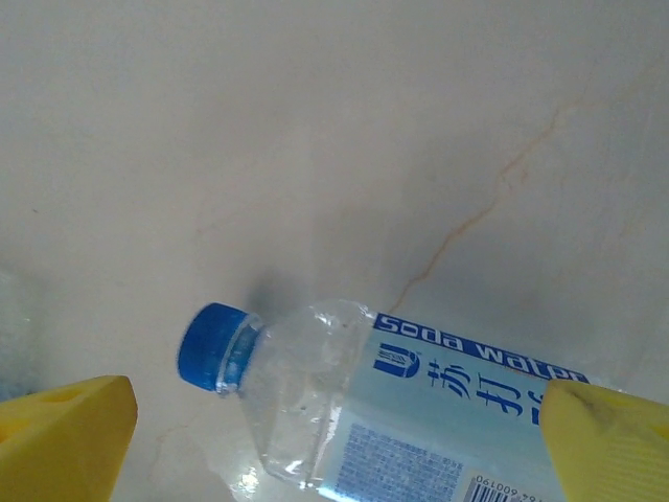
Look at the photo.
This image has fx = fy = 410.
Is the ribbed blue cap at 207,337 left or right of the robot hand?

left

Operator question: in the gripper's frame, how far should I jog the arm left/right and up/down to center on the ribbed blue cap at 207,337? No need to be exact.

left: 5 centimetres, down: 2 centimetres

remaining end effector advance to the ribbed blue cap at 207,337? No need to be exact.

5 centimetres

